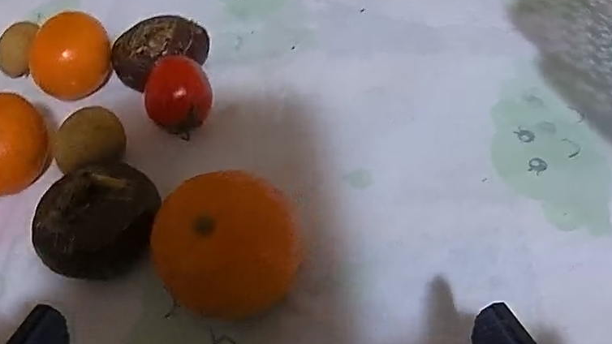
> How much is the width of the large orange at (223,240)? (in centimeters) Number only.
3.7
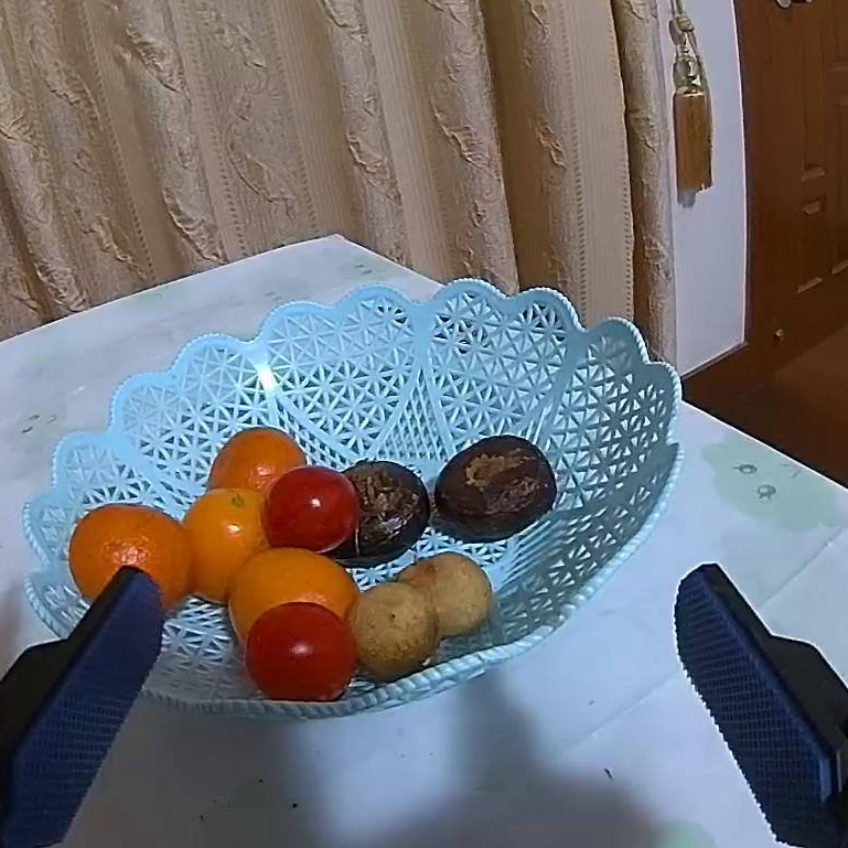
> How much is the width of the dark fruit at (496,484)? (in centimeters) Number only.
4.2
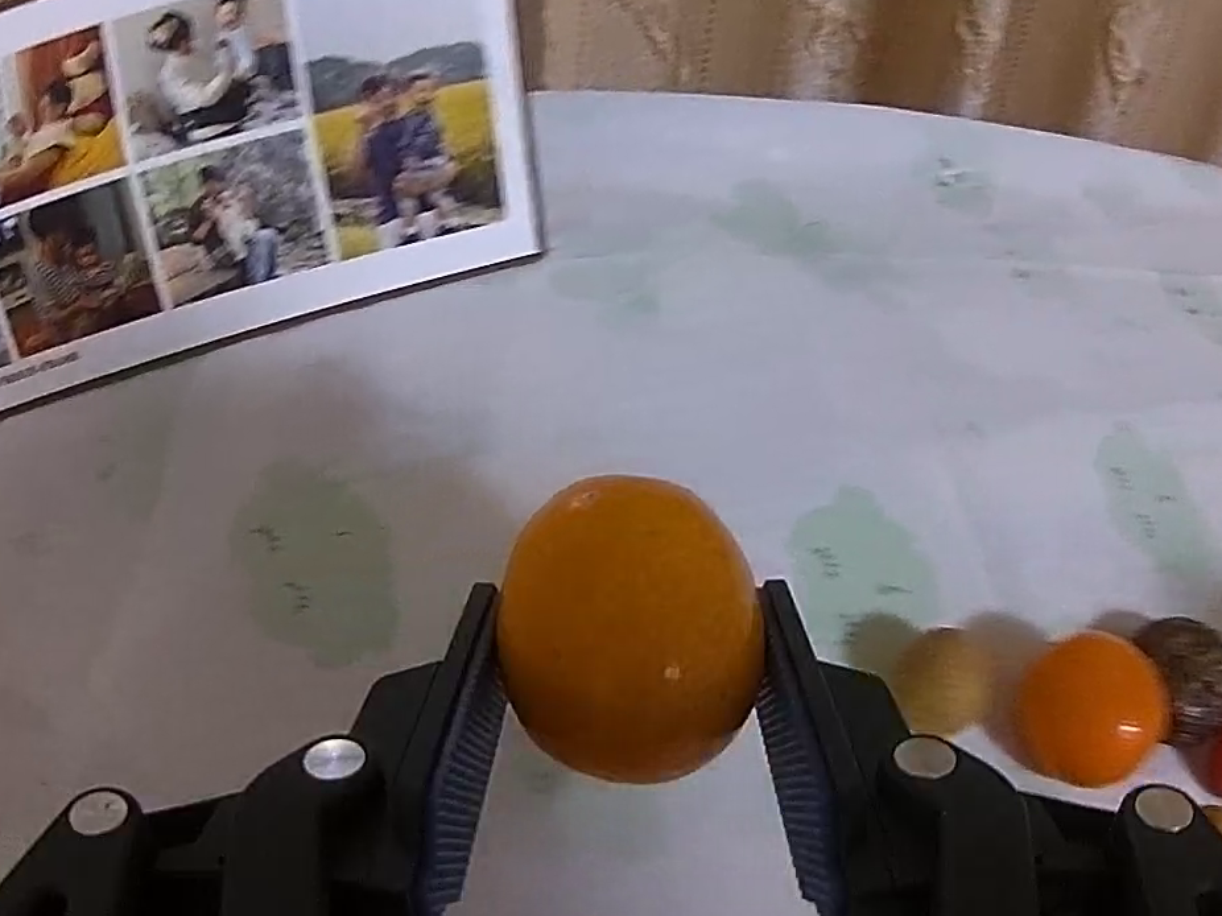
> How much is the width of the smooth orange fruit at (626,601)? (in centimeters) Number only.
3.4
